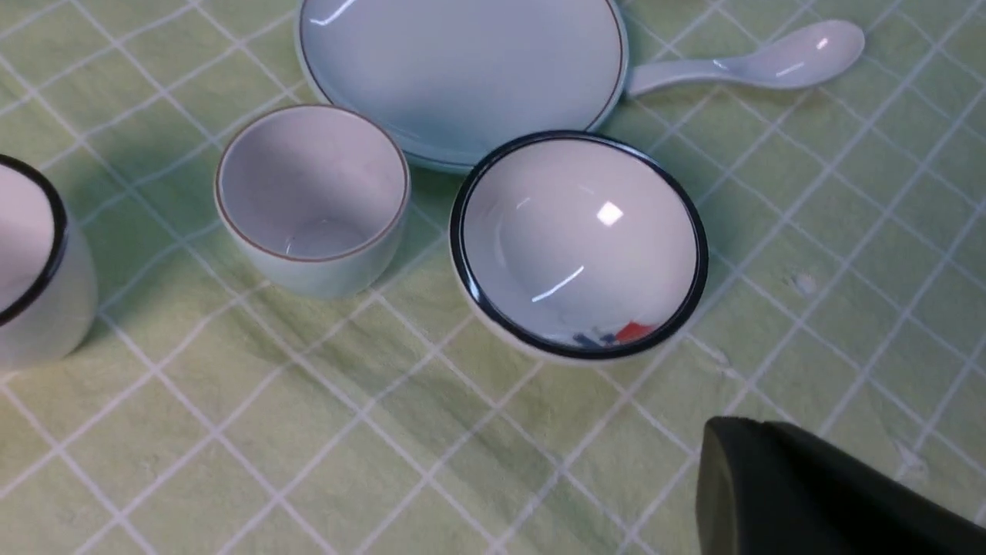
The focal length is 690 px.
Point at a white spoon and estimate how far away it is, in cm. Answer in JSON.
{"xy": [813, 52], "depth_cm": 40.3}
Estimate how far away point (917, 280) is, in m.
0.374
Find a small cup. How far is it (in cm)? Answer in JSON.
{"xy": [313, 178], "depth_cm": 31.7}
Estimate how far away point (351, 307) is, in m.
0.325
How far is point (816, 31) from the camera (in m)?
0.406
